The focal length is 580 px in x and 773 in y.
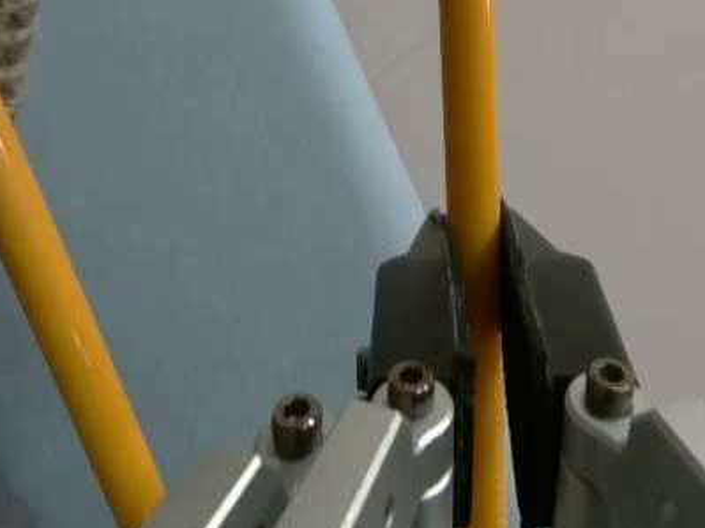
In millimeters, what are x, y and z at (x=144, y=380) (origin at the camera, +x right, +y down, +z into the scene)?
(-175, 74, 509)

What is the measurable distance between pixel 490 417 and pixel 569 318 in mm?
34

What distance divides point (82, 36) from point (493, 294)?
491 mm

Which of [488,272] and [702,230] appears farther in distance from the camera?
[702,230]

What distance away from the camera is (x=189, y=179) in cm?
50.2

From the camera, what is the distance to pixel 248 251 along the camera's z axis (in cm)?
49.9

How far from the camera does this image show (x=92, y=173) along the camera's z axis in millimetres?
512

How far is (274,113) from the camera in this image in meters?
0.498

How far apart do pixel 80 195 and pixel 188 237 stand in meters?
0.096

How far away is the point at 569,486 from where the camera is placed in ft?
0.274

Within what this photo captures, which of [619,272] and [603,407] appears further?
[619,272]

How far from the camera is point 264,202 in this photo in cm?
49.7

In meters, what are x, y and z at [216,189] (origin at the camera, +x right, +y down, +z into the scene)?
(-0.113, -0.047, 0.500)

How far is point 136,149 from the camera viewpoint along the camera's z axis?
0.507 metres

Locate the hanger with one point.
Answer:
[469, 76]

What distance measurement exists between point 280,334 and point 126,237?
0.474 ft

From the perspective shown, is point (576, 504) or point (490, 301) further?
point (490, 301)

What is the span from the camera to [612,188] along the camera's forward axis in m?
0.592
